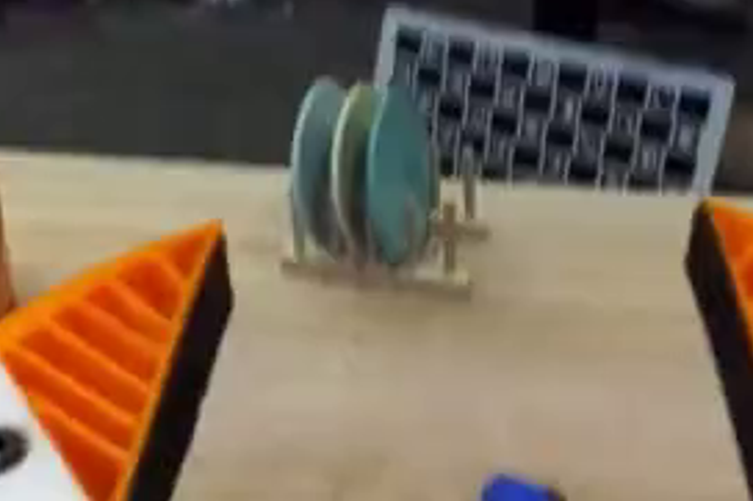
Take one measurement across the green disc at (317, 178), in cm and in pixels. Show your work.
Real size ≈ 10.9 cm
Endpoints: (316, 241), (319, 78)
Apparent size = sqrt((319 - 316)^2 + (241 - 78)^2) = 163 px
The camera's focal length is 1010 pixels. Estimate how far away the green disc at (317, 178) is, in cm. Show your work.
Depth = focal length * real size / apparent size = 1010 * 10.9 / 163 = 67.5 cm
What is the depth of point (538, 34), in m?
1.749
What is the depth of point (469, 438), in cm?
56.0
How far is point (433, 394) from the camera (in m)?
0.588
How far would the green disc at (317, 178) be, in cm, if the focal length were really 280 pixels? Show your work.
Depth = focal length * real size / apparent size = 280 * 10.9 / 163 = 18.7 cm
